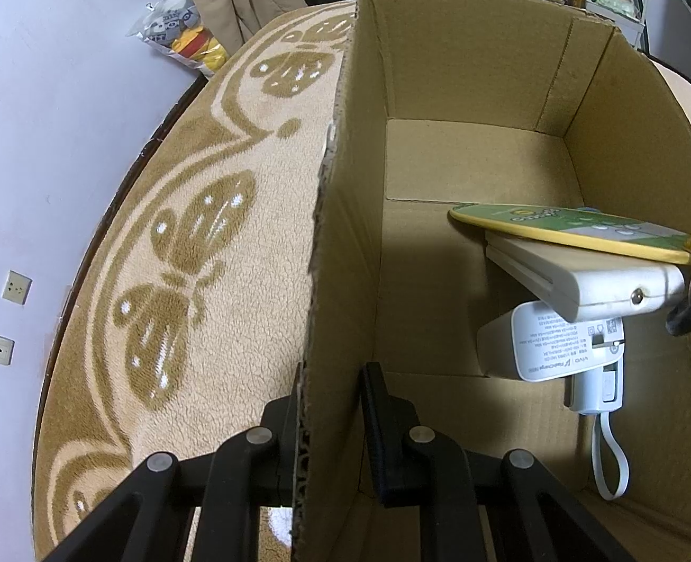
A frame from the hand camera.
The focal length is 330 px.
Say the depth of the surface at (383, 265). 17.6 centimetres.
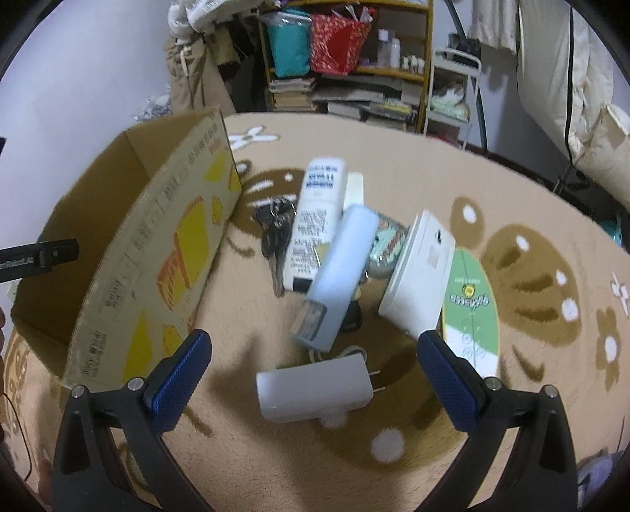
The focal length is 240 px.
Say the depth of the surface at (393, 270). 19.3 centimetres.
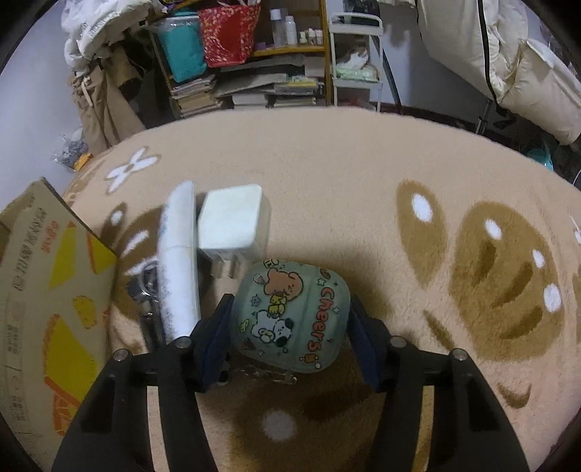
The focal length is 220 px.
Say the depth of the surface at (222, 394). 10.5 centimetres.
